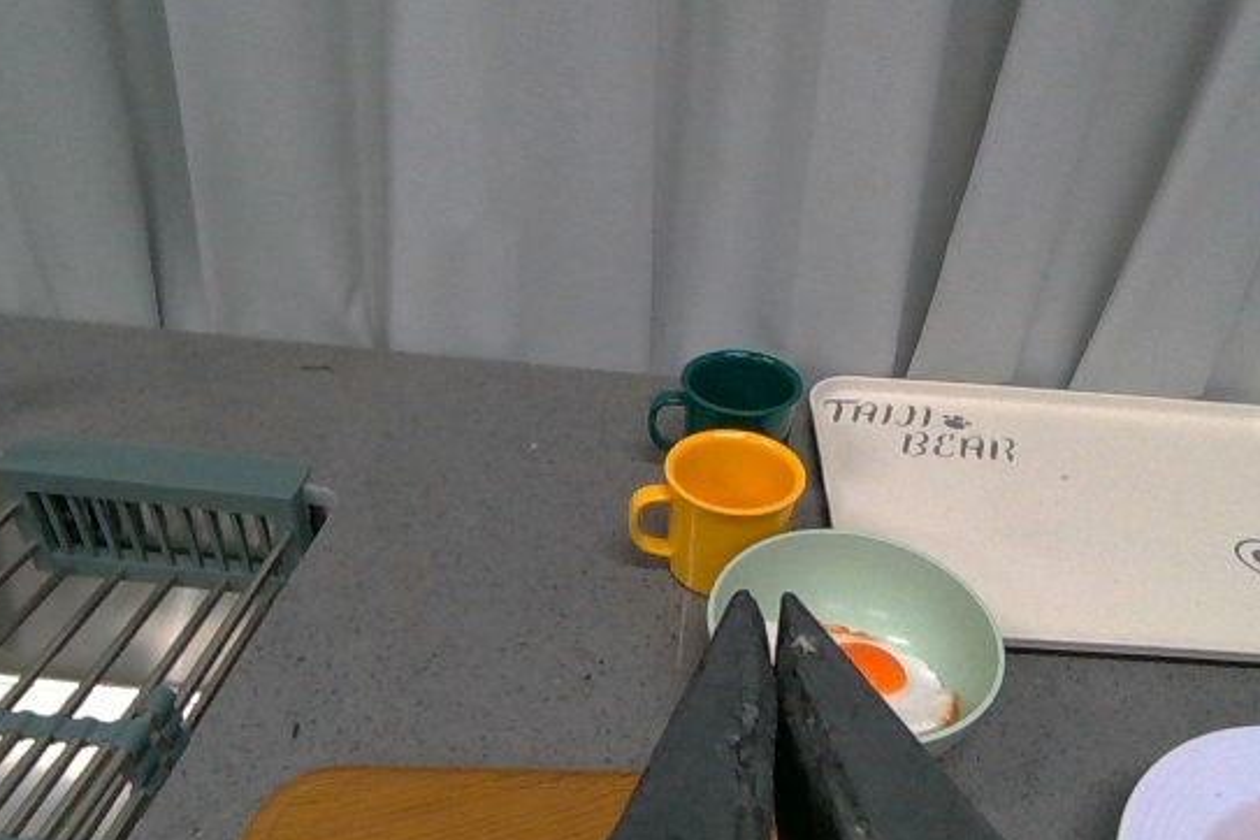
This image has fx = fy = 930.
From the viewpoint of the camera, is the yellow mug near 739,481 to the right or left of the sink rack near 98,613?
right
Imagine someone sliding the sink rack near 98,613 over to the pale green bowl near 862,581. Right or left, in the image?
right
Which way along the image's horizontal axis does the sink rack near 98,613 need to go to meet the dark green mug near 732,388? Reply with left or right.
right
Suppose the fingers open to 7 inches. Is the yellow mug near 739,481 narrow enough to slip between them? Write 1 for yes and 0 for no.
1
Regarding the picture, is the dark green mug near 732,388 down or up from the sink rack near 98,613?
up
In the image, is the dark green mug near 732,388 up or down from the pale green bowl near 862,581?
up
